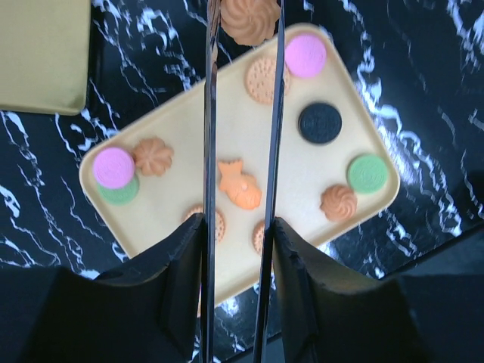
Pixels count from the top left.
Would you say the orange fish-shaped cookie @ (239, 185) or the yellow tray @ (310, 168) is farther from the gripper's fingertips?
yellow tray
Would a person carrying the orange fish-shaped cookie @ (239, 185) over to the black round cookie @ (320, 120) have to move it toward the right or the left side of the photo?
right
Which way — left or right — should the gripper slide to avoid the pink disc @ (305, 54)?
left
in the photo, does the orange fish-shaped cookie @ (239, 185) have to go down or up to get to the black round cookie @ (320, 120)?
up
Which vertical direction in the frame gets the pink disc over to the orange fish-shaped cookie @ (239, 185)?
down
